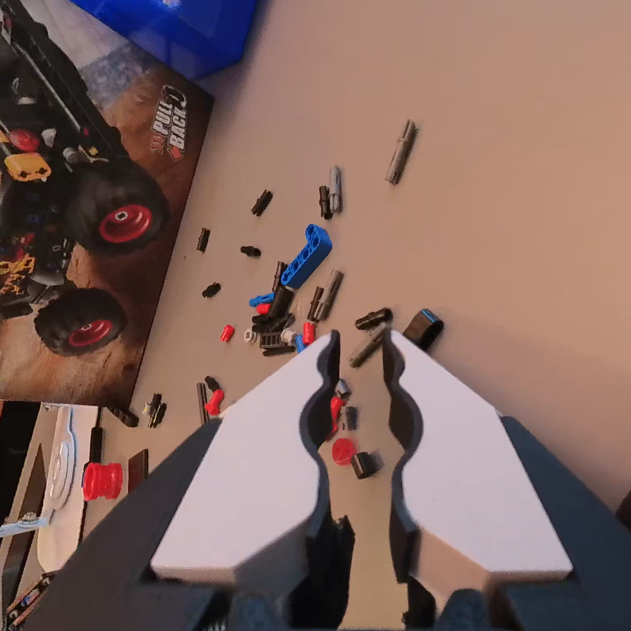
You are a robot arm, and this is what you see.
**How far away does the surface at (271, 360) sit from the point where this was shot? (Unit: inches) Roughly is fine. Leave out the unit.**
9

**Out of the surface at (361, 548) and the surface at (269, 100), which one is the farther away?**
surface at (269, 100)

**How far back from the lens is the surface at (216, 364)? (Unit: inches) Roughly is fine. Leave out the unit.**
10

